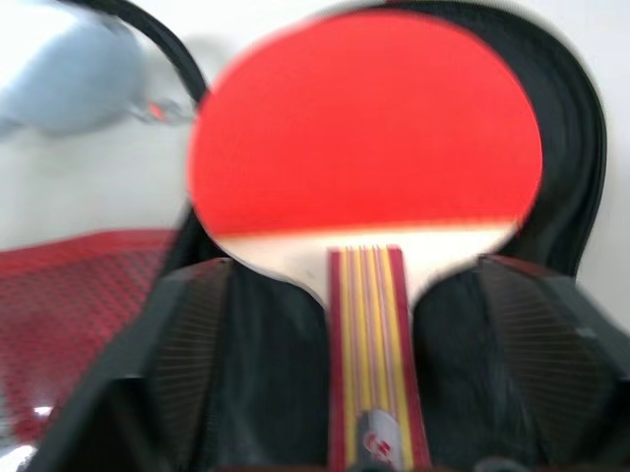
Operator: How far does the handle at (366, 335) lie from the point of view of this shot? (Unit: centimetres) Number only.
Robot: 12.5
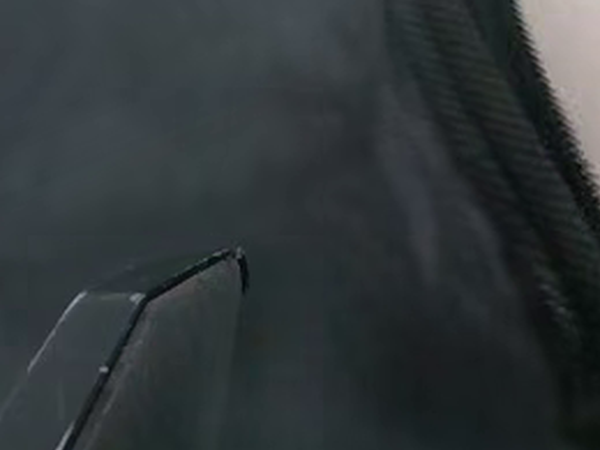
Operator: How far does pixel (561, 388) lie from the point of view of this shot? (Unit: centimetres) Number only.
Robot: 9.7
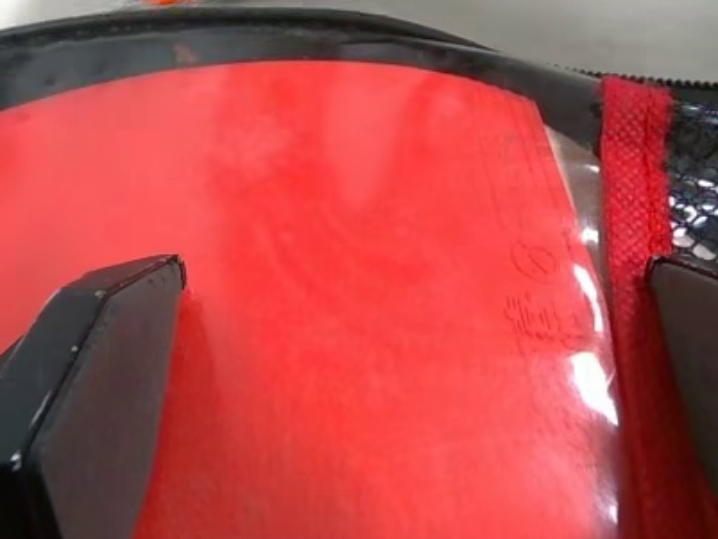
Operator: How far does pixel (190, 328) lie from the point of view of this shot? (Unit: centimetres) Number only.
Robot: 10.9
